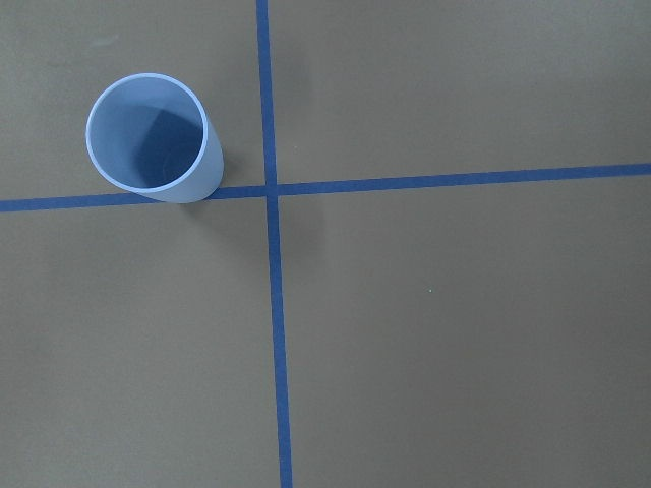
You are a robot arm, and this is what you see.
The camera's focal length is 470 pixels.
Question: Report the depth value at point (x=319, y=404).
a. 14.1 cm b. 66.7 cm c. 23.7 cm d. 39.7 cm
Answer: d. 39.7 cm

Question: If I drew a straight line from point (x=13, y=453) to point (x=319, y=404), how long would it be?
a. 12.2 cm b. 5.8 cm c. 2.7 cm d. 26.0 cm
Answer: d. 26.0 cm

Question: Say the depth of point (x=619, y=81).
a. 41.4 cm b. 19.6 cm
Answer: a. 41.4 cm

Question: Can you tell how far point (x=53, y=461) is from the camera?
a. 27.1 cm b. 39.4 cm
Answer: b. 39.4 cm

